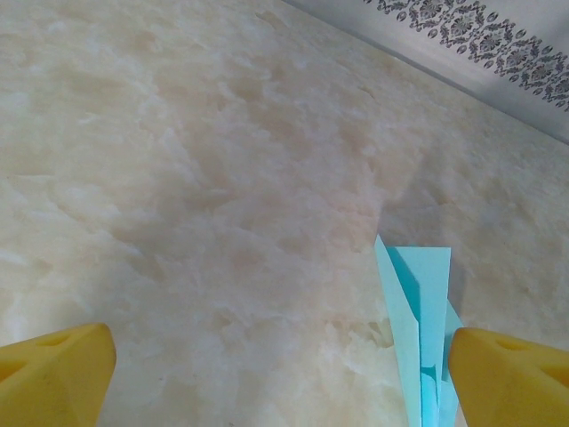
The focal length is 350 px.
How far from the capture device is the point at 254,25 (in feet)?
1.407

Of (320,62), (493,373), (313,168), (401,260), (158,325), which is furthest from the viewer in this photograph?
(320,62)

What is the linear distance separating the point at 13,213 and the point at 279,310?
19.4 cm

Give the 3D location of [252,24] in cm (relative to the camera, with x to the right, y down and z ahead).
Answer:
(-3.2, -23.7, 42.8)

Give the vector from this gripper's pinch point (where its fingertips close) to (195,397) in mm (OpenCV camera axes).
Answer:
(-54, 80, 127)

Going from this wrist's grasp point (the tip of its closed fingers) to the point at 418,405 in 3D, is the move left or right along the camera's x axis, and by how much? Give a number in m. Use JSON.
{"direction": "right", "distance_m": 0.105}

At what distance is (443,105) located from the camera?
1.738ft

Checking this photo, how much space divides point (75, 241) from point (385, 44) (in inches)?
20.57

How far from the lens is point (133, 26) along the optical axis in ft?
1.137

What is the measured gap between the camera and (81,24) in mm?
321

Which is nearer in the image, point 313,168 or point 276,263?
point 276,263

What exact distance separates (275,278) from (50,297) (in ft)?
0.505

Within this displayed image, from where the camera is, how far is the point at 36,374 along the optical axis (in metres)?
0.067

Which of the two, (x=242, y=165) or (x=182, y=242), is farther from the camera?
(x=242, y=165)

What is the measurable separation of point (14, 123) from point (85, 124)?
0.046 m

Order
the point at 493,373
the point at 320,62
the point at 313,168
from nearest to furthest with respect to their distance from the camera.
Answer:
the point at 493,373 → the point at 313,168 → the point at 320,62

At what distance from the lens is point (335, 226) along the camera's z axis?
333 millimetres

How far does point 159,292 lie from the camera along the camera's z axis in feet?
0.792

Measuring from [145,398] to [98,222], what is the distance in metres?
0.121

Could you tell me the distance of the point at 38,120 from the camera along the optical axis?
0.860 feet

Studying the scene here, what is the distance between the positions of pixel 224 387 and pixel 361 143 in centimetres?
29.6

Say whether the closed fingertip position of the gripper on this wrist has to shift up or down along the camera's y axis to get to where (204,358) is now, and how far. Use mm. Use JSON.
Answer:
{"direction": "down", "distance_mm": 61}

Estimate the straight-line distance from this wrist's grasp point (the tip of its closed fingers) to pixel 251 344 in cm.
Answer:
16.8

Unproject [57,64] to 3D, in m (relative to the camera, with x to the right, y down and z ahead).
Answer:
(-0.186, -0.128, 0.291)

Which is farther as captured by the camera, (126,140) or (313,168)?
(313,168)

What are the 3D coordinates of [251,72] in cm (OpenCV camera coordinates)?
(-3.0, -15.9, 38.5)

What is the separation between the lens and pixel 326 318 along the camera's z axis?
0.284m
